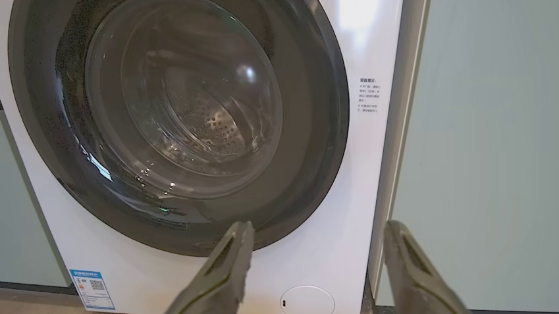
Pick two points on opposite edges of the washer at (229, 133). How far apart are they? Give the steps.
Physical size ≈ 60.2 cm
Opposite edges: (12, 133), (384, 133)
Size in the image = 384 - 12 = 372 px
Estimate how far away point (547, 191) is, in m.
0.564
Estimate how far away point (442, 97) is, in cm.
49.2
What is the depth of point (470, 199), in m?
0.568
